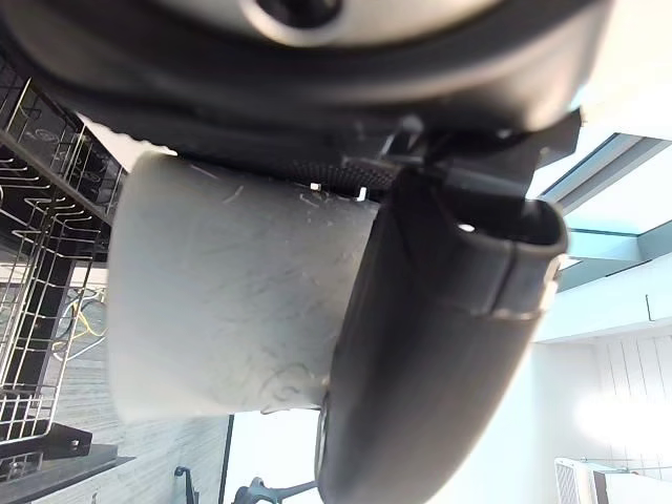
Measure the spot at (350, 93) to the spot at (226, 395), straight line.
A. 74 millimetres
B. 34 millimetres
A. 74 millimetres
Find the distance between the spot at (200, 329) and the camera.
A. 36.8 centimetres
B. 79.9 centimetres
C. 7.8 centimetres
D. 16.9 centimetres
C. 7.8 centimetres
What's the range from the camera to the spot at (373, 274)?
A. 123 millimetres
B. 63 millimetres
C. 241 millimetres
B. 63 millimetres
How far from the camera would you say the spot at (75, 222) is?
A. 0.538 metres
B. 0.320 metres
A. 0.538 metres
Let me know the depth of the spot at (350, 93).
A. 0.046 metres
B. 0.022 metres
A. 0.046 metres
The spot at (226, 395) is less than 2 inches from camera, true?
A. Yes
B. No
B. No
